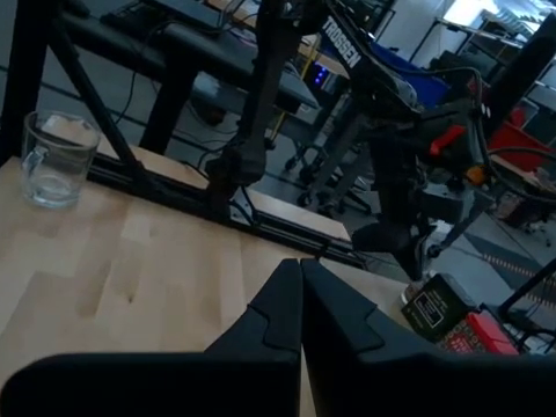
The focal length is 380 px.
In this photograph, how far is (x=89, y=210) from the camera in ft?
1.992

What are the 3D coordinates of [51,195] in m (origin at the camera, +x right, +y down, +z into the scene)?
(-0.345, -0.020, 0.558)

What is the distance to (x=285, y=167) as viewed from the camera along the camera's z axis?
330.9 centimetres

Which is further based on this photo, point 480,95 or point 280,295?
point 480,95

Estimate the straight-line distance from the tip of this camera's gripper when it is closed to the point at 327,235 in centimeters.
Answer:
81.5

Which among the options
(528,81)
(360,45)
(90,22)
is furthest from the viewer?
(528,81)

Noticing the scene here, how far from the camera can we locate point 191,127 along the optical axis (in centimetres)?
297.5

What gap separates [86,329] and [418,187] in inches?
17.56

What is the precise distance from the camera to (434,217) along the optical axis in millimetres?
480

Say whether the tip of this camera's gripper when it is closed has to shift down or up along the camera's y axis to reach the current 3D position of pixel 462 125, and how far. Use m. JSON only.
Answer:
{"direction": "up", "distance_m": 0.112}

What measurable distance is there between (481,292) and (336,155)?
167.8 centimetres

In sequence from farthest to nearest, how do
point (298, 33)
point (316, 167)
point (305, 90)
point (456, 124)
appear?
point (316, 167), point (305, 90), point (298, 33), point (456, 124)

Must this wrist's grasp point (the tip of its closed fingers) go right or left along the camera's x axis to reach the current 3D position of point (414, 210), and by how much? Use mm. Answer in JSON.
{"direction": "right", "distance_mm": 165}

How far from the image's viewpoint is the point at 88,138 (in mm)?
588

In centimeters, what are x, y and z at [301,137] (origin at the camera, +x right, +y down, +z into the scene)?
(18.9, -57.8, 308.1)

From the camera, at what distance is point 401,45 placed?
545.2 centimetres

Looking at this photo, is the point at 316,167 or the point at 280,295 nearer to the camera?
the point at 280,295

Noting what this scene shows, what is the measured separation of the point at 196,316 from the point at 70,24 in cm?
79.4

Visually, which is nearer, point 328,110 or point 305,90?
point 305,90

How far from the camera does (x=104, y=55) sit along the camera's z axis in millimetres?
946

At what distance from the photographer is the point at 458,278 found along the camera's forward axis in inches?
121.90

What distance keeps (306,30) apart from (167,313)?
0.477 m

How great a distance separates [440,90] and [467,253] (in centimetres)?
183.6

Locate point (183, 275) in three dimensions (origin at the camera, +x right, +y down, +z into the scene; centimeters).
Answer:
(-15.1, 10.6, 59.7)

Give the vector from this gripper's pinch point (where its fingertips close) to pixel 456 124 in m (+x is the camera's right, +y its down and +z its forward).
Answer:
(0.196, -0.114, 0.325)

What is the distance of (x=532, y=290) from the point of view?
3.130m

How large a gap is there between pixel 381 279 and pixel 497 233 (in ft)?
16.564
